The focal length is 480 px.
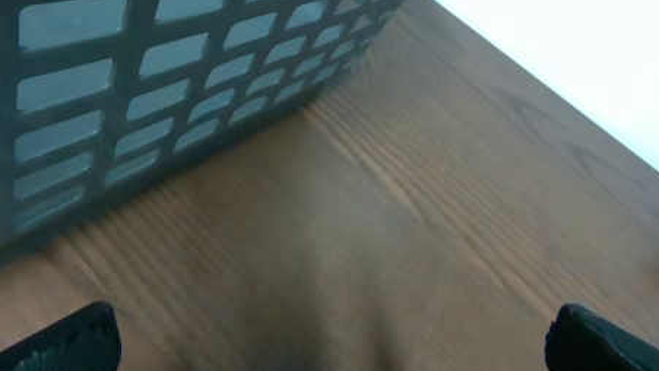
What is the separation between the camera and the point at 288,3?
0.601ft

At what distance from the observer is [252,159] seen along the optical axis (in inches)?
11.85

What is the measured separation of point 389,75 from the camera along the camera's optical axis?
17.01 inches

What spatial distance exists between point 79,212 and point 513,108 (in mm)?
428

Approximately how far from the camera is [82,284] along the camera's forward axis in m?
0.21

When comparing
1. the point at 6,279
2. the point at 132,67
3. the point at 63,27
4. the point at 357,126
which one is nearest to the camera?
the point at 132,67

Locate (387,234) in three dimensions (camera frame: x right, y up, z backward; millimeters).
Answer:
(38, -32, -312)

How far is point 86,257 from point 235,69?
113 mm

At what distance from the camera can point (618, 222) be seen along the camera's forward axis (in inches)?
17.58

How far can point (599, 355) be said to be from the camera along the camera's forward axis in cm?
7.9

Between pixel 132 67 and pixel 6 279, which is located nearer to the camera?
pixel 132 67

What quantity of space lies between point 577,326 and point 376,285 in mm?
200

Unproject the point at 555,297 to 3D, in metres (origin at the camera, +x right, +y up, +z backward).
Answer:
(0.164, -0.080, -0.345)

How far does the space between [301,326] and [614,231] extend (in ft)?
1.09

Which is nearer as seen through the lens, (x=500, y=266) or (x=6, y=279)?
(x=6, y=279)

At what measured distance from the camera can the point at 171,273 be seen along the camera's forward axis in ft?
0.77

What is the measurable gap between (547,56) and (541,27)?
0.04m

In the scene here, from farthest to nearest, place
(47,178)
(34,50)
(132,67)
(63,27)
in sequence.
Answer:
1. (63,27)
2. (47,178)
3. (132,67)
4. (34,50)

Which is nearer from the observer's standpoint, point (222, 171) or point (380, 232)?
point (222, 171)

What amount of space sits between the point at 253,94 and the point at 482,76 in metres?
0.35

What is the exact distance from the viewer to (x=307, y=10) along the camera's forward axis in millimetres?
210

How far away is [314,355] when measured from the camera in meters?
0.24

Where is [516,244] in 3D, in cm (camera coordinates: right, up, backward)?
(14.2, -4.5, -36.1)
